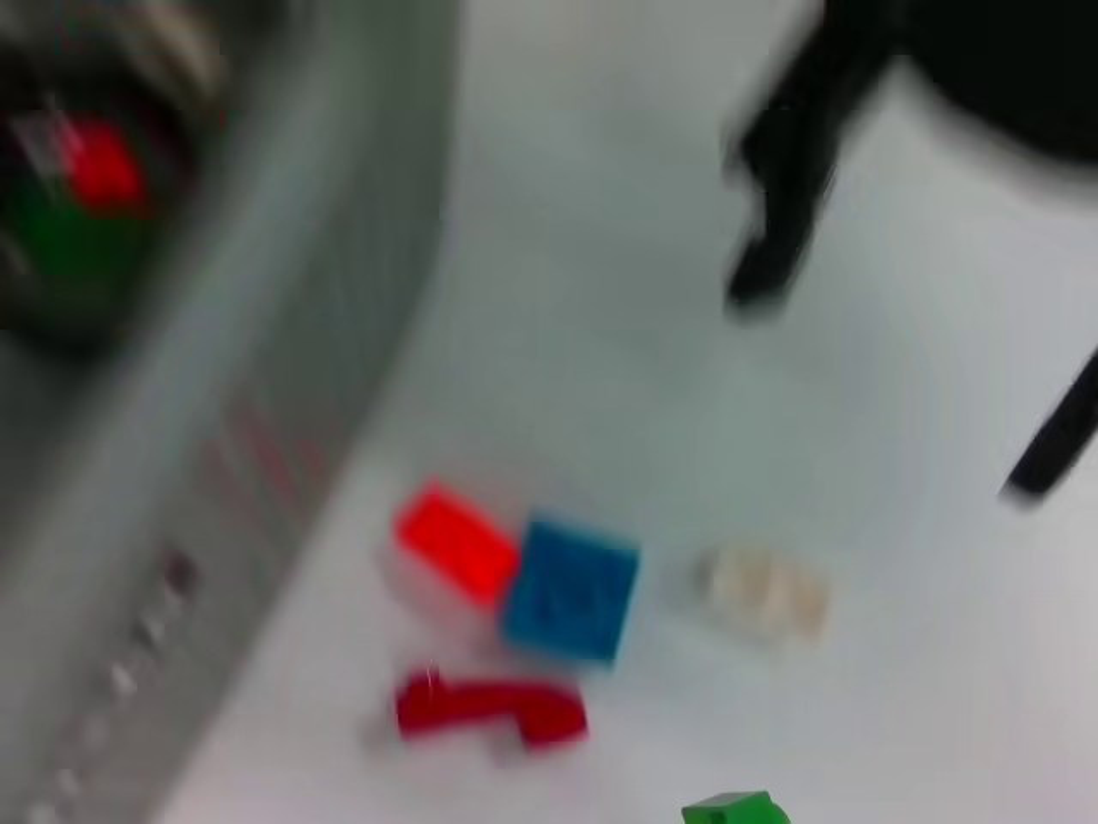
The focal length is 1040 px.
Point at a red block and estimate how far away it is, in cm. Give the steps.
Position in the image: (455, 541)
Opposite edges: (407, 504), (510, 581)
Span in the image = sqrt((510 - 407)^2 + (581 - 504)^2) = 129 px
True span ≈ 3.4 cm
Depth = focal length * true span / span in the image = 1040 * 3.4 / 129 = 27.4 cm
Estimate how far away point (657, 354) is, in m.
0.300
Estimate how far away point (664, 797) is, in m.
0.268
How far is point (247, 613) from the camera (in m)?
0.245
